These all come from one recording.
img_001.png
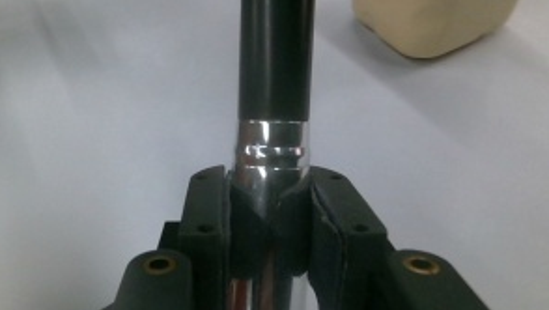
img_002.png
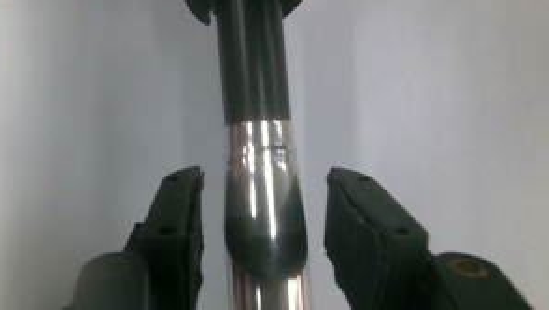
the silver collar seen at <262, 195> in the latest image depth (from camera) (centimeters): 8
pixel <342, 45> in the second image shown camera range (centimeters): 16
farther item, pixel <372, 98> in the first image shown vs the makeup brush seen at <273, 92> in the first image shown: pixel <372, 98> in the first image shown
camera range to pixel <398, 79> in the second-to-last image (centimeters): 27
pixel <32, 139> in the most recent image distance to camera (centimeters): 14
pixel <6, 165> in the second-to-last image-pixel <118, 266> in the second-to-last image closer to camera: pixel <118, 266> in the second-to-last image
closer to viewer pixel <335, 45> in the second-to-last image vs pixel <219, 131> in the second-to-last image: pixel <219, 131> in the second-to-last image
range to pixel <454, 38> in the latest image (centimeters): 17
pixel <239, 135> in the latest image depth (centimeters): 8
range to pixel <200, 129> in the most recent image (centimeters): 15
